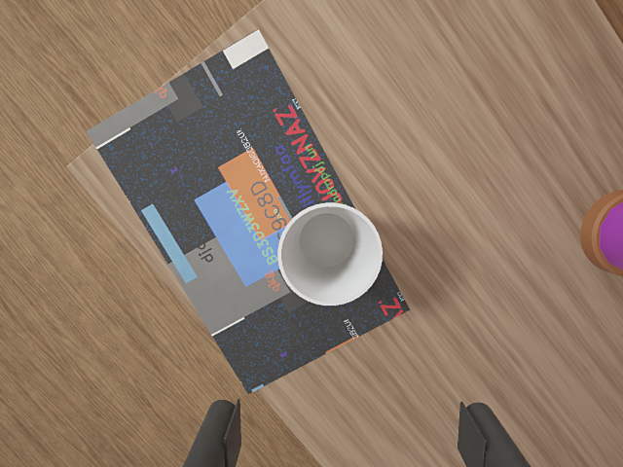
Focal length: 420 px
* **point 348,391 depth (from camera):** 46.8 cm
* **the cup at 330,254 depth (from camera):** 44.0 cm
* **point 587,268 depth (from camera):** 44.7 cm
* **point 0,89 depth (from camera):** 121.3 cm
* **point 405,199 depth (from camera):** 43.7 cm
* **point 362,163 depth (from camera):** 43.1 cm
